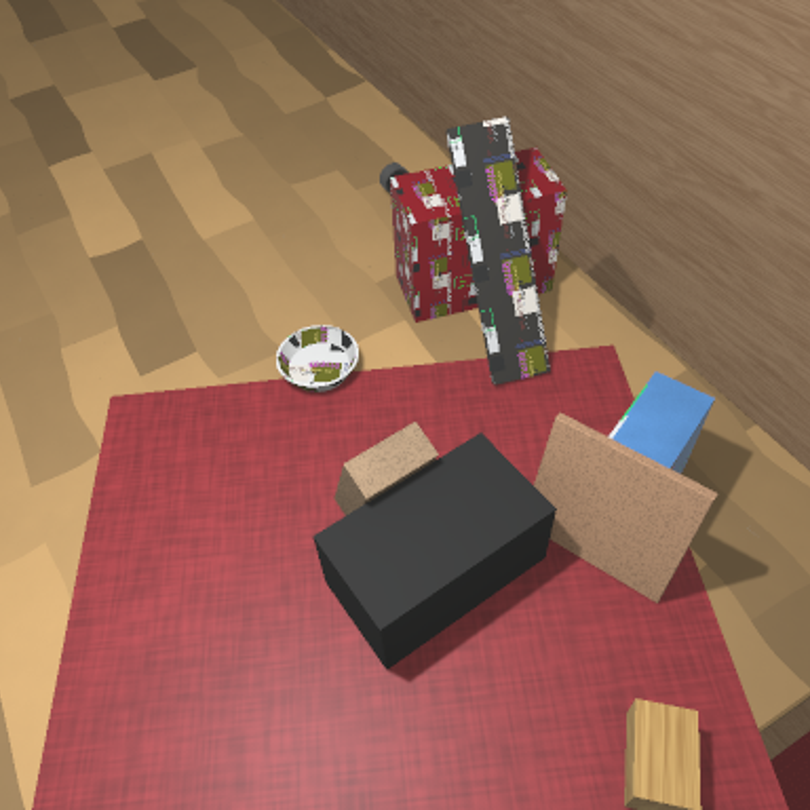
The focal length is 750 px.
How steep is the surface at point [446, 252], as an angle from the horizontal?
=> roughly 90°
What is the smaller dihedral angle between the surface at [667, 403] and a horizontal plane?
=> roughly 0°
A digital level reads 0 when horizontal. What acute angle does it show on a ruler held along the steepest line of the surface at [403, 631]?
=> roughly 90°
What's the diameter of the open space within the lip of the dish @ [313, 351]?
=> roughly 6.7 centimeters
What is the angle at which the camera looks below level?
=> roughly 51°
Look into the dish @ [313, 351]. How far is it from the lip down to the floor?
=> roughly 1.3 centimeters
